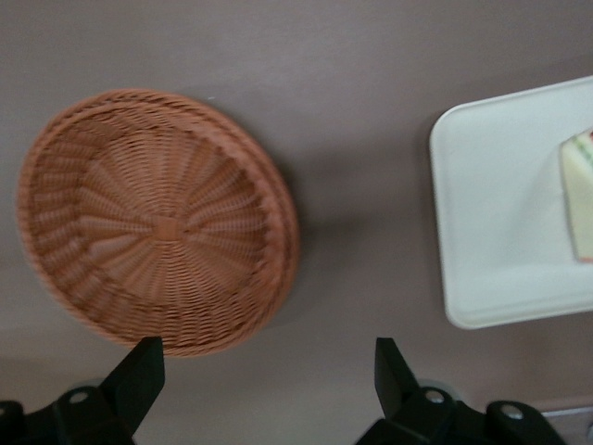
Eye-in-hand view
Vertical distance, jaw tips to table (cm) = 25
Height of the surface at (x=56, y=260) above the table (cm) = 4
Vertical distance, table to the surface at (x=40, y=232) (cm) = 4
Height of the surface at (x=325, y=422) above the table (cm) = 0
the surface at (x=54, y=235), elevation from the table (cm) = 3
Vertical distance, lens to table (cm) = 39
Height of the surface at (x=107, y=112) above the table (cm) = 5
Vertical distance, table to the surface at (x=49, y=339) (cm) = 0
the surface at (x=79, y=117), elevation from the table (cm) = 5
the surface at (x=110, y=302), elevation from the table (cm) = 3
